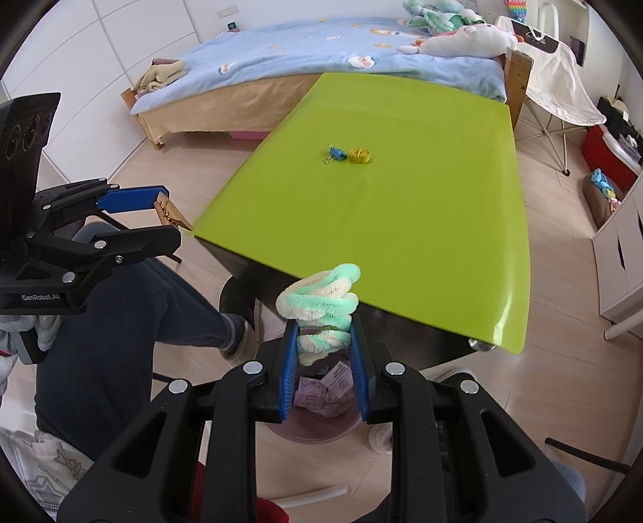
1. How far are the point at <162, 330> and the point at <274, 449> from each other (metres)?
0.427 metres.
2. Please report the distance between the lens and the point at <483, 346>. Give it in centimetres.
19.7 centimetres.
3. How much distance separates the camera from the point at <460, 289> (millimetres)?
225 millimetres.
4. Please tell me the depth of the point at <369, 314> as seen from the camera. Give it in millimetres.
262 millimetres.
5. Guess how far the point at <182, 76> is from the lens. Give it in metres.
0.960 metres.
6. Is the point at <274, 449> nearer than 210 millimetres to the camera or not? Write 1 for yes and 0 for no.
0
